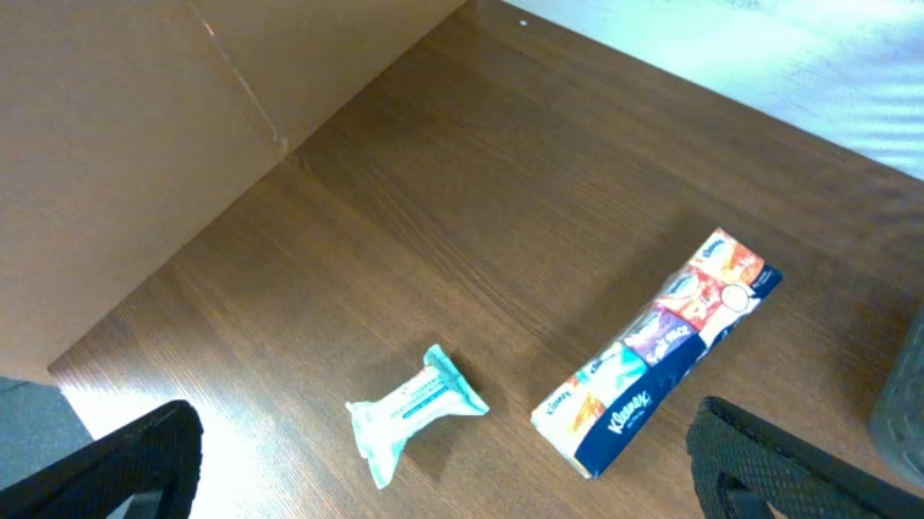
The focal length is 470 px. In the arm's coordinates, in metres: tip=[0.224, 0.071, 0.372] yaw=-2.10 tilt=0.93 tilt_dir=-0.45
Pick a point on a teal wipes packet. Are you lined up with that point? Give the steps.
Teal wipes packet: pixel (435, 395)
Going straight down, the gripper lands at: (503, 484)
Gap right in the image ~ -0.060 m
Gap up in the image ~ 0.075 m
Image right, in the arm's axes = (cos(yaw), sin(yaw)) = (cos(-2.10), sin(-2.10)) = (-0.505, -0.863)
Image up, in the arm's axes = (-sin(yaw), cos(yaw)) = (0.863, -0.505)
Move = gap right * image right + gap up * image up = -0.060 * (-0.505, -0.863) + 0.075 * (0.863, -0.505) = (0.095, 0.014) m
New position = tip + move = (0.224, 0.071) + (0.095, 0.014) = (0.319, 0.085) m
Distance to move = sqrt(0.095**2 + 0.014**2) = 0.096 m
Lined up (within 0.02 m)? 0.096 >= 0.02, so no
